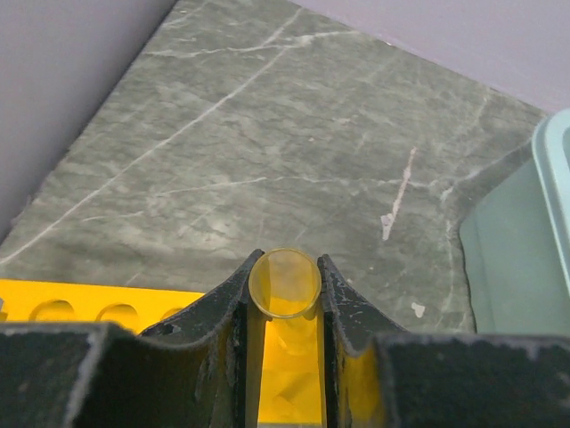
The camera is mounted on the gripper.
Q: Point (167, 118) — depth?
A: 14.0 inches
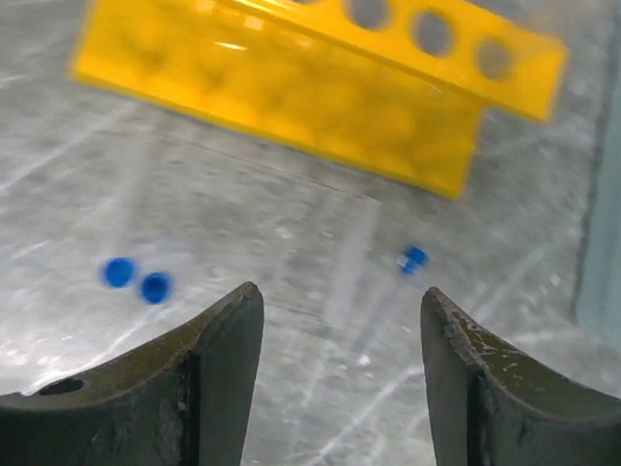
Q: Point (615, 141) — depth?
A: 12.6 inches
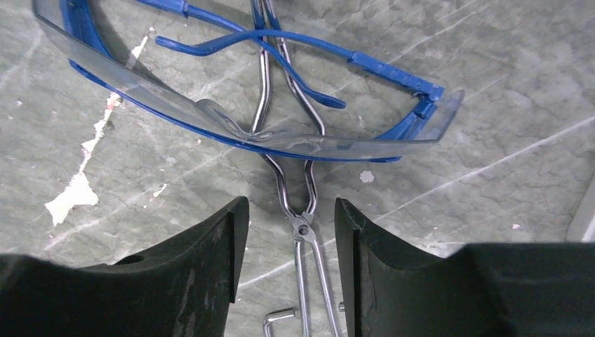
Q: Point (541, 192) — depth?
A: 6.5 inches
